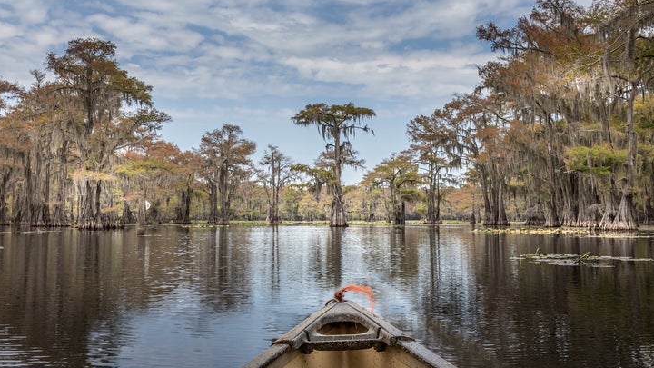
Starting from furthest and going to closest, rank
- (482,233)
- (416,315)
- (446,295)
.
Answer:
(482,233), (446,295), (416,315)

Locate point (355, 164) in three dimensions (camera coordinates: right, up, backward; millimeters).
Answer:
(3674, 2560, -58149)

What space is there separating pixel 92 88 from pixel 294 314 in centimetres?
3585

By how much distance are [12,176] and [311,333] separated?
61.7 meters

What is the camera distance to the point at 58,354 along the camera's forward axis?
5776 millimetres

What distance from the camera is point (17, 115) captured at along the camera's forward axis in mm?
42560

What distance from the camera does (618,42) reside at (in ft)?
85.5

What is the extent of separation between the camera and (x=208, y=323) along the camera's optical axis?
746 centimetres

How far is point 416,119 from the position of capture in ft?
188

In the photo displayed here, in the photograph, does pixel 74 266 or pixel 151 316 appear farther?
pixel 74 266

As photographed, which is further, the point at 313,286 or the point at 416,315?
the point at 313,286

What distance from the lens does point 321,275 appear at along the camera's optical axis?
1296 centimetres

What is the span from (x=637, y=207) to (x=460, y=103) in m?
22.5

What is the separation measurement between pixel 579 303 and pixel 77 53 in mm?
37971

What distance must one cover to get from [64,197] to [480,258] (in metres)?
40.2

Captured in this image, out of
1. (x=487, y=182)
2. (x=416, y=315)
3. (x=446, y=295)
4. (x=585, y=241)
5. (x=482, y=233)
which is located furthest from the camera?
(x=487, y=182)

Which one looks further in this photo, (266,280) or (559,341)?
(266,280)

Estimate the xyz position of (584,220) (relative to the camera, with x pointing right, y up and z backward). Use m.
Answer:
(19.36, -2.73, -34.02)

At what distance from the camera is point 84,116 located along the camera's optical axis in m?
37.9

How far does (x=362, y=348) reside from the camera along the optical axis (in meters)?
4.12

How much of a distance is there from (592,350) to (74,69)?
129 feet

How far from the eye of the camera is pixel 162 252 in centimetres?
1972

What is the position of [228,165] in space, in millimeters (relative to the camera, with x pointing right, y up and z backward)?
(-13310, 2450, -61246)
